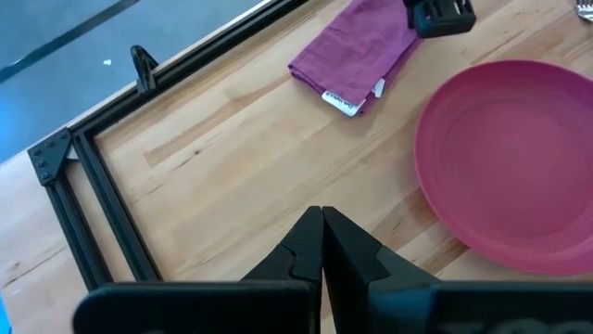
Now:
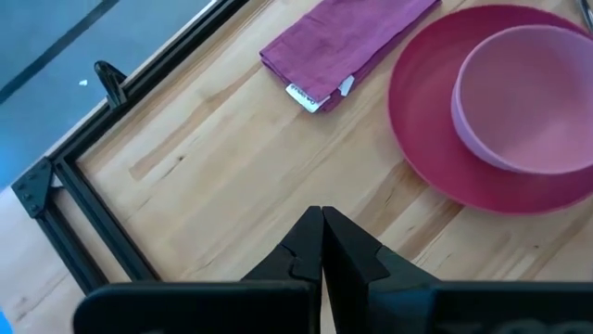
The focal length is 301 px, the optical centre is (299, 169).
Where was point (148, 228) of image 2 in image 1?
[153, 215]
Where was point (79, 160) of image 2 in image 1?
[97, 136]
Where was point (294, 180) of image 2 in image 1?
[305, 192]
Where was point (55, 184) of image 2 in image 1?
[70, 155]
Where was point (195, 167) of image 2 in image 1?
[211, 163]
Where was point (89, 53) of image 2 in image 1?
[120, 35]
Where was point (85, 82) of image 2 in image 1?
[109, 62]
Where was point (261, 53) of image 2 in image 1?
[291, 65]
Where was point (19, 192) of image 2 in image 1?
[34, 158]
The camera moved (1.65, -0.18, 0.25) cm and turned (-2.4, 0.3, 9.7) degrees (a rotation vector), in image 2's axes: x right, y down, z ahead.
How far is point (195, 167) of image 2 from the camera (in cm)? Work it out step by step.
Same point in image 1: (211, 163)
Lens distortion: small
With the camera's turn undone = (211, 163) rotated by (2.4, -0.3, -9.7) degrees = (208, 166)
Disparity in x = 208 − 195 = 13 px
Pixels from centre = 208 − 299 = -91 px
Depth = (focal length × move right − pixels from centre × move ahead) / disparity = (301 × 1.65 − (-91) × 0.25) / 13 = (496.65 − (-22.75)) / 13 = 519.4 / 13 = 40.0 cm
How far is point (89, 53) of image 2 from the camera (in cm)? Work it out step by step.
Same point in image 1: (120, 35)
Lens distortion: small
With the camera's turn undone = (120, 35) rotated by (2.4, -0.3, -9.7) degrees = (93, 52)
Disparity in x = 93 − 89 = 4 px, too small to triangulate
Estimated depth ≈ 157.0 cm
